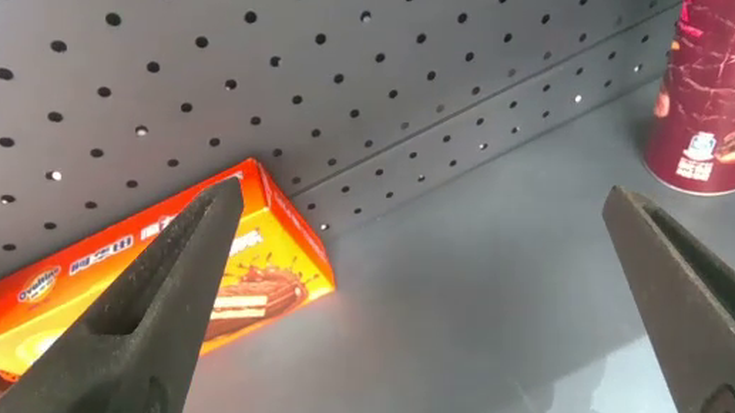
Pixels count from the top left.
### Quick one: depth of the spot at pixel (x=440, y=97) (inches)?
approx. 11.2 inches

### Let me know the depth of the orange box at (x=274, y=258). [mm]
approx. 262 millimetres

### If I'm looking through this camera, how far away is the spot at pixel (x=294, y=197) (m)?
approx. 0.298 metres

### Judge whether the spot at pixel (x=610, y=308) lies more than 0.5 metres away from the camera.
nope

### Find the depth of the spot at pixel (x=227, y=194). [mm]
approx. 119 millimetres

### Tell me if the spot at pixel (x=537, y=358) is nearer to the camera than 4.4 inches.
nope

